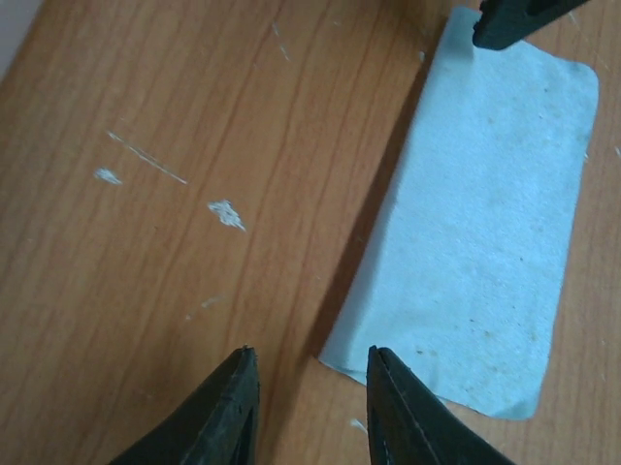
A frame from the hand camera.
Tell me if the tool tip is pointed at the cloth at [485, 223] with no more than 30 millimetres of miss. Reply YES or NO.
NO.
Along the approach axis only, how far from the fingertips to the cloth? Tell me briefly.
I'd say 53 millimetres.
